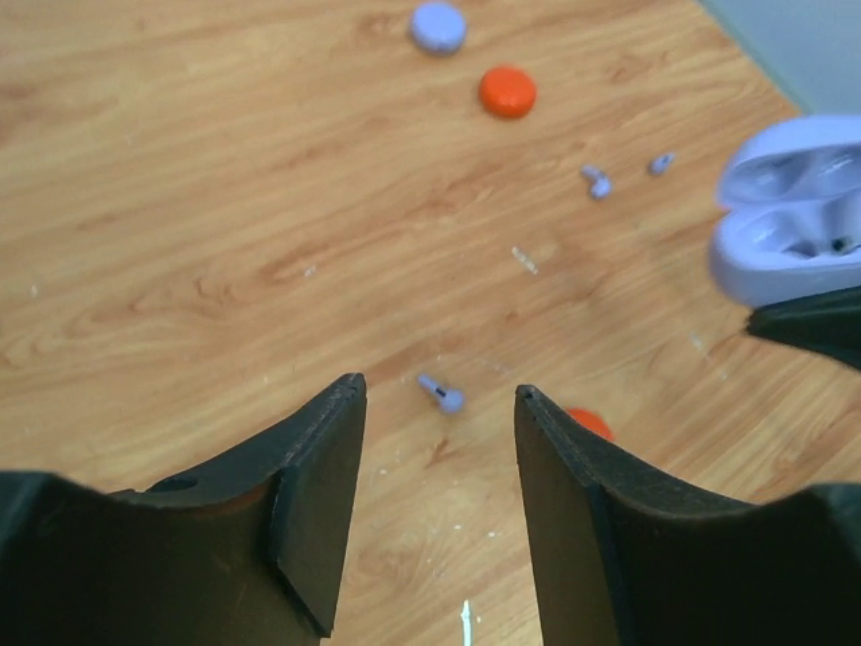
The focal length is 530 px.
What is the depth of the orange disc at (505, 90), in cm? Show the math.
Real size ~ 4.7 cm
Endpoints: (480, 82), (534, 100)
Apparent size = sqrt((534 - 480)**2 + (100 - 82)**2) = 57 px
Distance from the camera = focal length * real size / apparent size = 530 * 4.7 / 57 = 43.7 cm
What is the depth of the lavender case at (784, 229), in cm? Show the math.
Real size ~ 4.8 cm
Endpoints: (784, 121), (784, 300)
Apparent size = 300 - 121 = 179 px
Distance from the camera = focal length * real size / apparent size = 530 * 4.8 / 179 = 14.2 cm
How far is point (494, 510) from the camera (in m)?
0.319
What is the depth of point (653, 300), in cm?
40.4
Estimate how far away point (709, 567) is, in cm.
4.6
